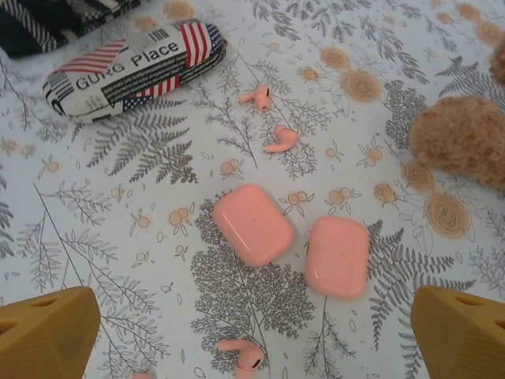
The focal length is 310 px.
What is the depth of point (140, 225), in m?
0.238
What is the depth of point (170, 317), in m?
0.216
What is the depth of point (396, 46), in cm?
34.1
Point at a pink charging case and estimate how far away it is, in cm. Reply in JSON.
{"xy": [248, 219], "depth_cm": 22.8}
